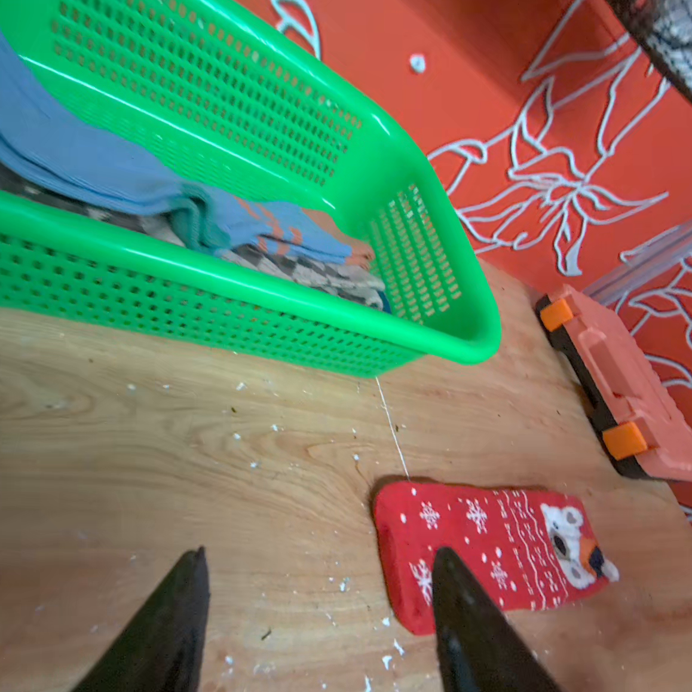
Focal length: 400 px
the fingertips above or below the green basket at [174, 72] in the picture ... Below.
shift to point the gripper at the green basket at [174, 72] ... 10.9 cm to the left and 12.1 cm up.
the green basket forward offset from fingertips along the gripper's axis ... 30.4 cm.
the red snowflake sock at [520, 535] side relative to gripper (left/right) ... Right.
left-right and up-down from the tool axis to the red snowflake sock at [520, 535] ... 16.4 cm to the right and 18.7 cm down.
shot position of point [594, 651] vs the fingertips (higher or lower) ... Lower.
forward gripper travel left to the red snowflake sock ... 15.8 cm.
